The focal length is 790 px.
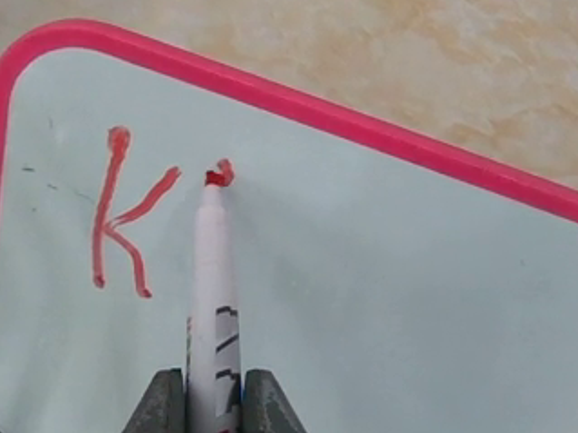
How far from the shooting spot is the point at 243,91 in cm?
17.3

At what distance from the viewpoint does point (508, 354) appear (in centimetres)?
19.0

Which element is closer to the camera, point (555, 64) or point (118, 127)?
point (118, 127)

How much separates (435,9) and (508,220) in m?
0.333

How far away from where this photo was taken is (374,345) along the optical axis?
19.5cm

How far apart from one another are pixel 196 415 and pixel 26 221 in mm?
105

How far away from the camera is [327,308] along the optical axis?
0.193 meters

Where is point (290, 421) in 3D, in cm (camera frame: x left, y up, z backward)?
(0.0, -2.9, -11.1)

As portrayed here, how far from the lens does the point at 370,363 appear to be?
7.77 inches

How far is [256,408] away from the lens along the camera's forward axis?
0.377ft

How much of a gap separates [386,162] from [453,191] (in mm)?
16

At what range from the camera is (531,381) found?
19.2cm

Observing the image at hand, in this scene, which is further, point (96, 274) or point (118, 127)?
point (96, 274)

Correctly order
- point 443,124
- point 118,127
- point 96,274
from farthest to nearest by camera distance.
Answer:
point 443,124
point 96,274
point 118,127

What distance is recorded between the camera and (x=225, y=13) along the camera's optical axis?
468mm

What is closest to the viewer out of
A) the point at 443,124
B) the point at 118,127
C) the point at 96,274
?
the point at 118,127

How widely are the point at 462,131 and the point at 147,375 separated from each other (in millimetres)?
294

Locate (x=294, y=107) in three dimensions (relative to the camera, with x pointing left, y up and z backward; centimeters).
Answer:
(-0.1, 2.3, -17.4)

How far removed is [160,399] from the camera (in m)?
0.117

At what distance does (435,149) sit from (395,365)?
5.6cm

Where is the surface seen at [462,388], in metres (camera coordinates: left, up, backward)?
(-0.043, -0.043, -0.195)

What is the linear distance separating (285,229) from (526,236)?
55 mm
